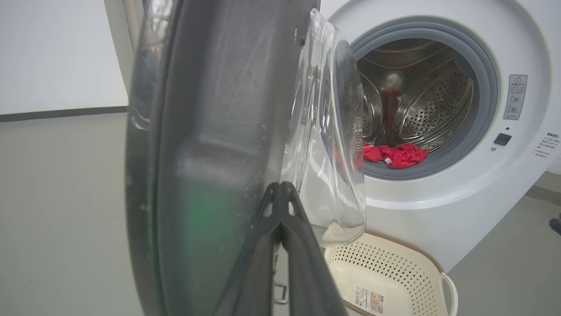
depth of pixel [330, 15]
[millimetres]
387
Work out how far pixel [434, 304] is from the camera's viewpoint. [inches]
18.6
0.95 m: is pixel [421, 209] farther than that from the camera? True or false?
false
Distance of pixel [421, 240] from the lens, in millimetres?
539
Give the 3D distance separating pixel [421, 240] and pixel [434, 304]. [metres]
0.143
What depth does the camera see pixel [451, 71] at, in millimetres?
597
